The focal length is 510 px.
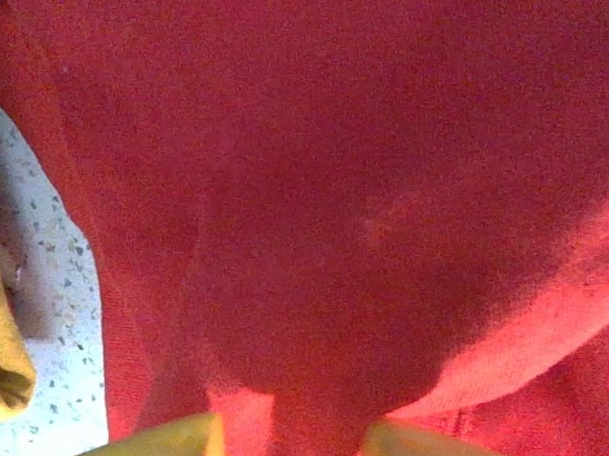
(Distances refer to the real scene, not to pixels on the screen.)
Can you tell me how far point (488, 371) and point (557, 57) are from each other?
5.2cm

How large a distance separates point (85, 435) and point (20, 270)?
5.7cm

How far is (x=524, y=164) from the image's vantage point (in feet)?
0.272

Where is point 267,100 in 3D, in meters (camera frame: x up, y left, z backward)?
(0.024, 0.007, -0.098)

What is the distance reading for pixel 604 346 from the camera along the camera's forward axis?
0.312 feet

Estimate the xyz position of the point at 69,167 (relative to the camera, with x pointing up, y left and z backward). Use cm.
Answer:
(1.5, 6.0, -12.6)

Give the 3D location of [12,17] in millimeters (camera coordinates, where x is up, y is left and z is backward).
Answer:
(51, 71, -121)

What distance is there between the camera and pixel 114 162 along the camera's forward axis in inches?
4.39

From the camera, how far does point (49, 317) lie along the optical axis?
0.151 meters

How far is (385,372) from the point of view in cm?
8.8

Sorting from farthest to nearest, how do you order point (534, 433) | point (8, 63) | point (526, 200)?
point (8, 63), point (534, 433), point (526, 200)

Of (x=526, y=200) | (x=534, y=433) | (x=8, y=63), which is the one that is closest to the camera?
(x=526, y=200)

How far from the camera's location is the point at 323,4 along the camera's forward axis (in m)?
0.090

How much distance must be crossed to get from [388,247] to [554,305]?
28 millimetres

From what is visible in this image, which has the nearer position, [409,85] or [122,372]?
[409,85]

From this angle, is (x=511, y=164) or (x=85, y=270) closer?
(x=511, y=164)

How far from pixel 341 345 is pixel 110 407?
0.289ft

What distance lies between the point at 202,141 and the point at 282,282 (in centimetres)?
3.4

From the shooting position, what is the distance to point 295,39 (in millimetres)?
93

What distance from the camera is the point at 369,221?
9.0cm

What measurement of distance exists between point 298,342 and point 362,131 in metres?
0.040

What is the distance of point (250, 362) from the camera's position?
0.092 m

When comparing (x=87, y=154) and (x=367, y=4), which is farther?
(x=87, y=154)
